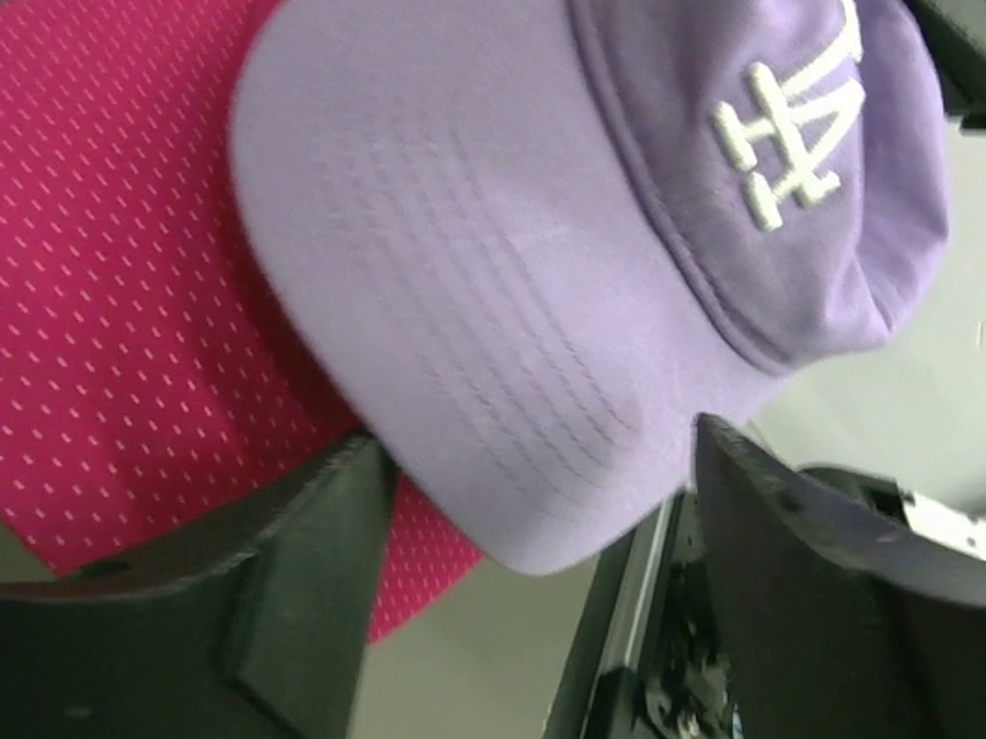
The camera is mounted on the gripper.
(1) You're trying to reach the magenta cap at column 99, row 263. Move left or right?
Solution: left
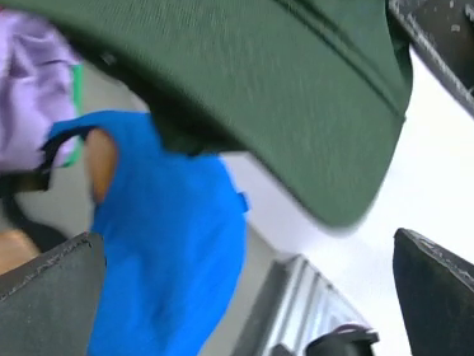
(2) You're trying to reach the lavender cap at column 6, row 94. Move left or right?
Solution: left
